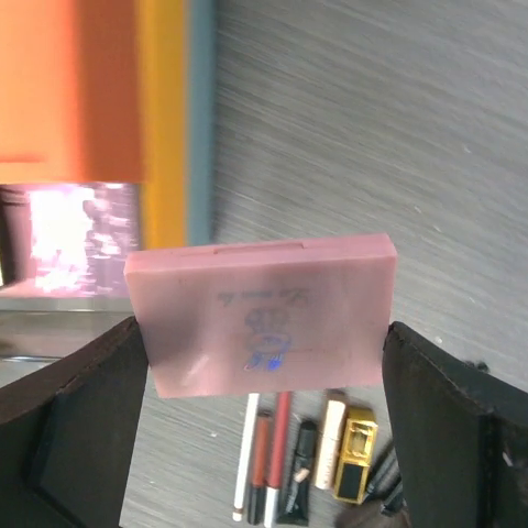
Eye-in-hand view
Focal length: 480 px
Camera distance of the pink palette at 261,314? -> 132mm
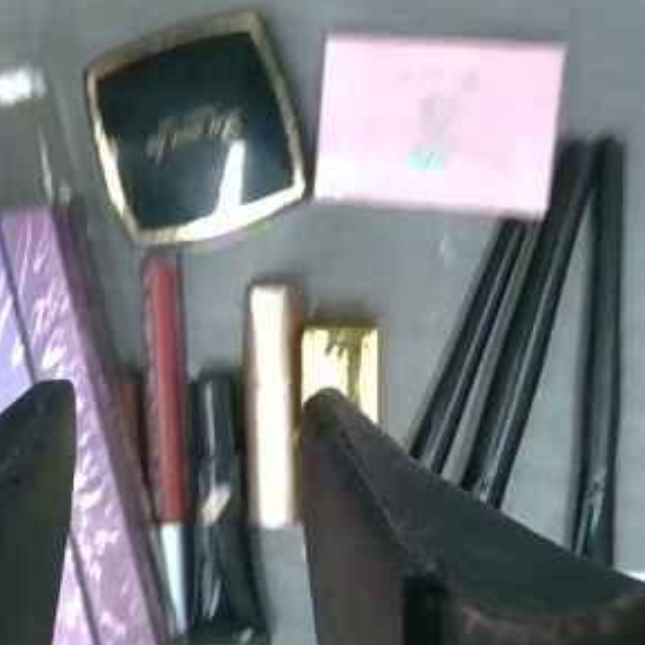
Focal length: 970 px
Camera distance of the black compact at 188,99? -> 309mm
